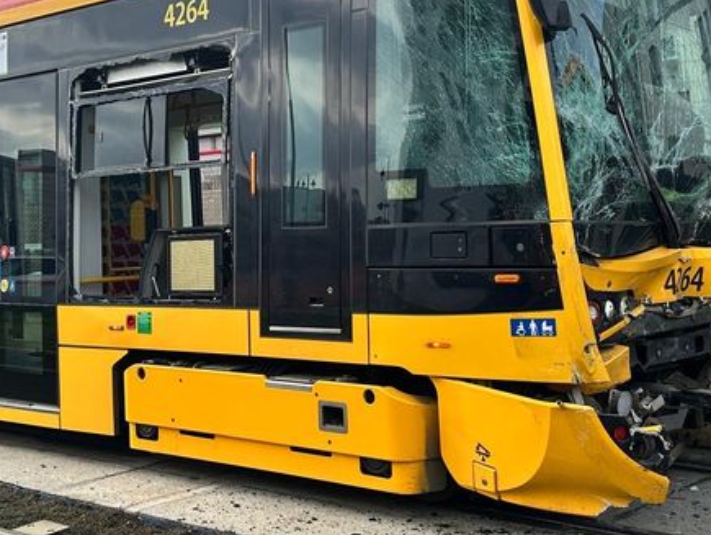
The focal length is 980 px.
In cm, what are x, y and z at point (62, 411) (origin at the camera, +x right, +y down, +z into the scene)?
(-194, 95, 663)

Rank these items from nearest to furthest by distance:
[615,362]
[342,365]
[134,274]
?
1. [615,362]
2. [342,365]
3. [134,274]

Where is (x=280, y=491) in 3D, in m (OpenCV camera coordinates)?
(-0.45, 1.33, 5.90)

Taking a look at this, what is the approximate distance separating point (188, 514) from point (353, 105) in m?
2.40

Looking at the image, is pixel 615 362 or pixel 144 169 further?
pixel 144 169

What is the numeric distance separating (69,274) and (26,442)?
5.85ft

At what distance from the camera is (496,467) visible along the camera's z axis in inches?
178

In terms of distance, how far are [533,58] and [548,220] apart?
0.75 m

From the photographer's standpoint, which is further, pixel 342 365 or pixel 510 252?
pixel 342 365

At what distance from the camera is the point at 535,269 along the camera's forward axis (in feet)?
14.4

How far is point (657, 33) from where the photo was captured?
5.07 meters

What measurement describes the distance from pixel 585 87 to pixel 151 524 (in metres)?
3.23

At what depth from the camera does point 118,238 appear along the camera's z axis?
20.8 ft

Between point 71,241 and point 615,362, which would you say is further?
point 71,241

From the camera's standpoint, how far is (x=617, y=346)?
179 inches

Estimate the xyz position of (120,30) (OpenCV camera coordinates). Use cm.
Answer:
(-149, -151, 623)

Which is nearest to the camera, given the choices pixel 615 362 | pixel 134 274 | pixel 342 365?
pixel 615 362

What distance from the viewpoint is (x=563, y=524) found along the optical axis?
5.08 metres

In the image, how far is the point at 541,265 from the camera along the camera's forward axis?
4377 mm

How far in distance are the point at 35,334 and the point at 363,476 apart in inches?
114

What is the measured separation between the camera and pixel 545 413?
171 inches

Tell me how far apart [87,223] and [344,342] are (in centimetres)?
234

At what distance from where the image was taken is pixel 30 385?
687 cm
